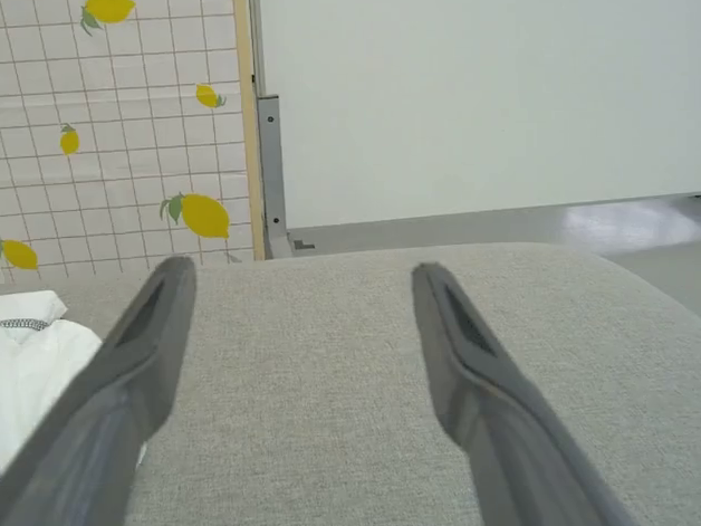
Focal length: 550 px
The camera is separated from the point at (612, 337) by 39.3 cm.
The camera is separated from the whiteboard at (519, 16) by 109.1 cm.
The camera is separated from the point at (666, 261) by 126.4 cm.
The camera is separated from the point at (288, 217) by 119.9 cm.
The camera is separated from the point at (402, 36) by 106.3 cm.
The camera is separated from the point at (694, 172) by 134.5 cm.
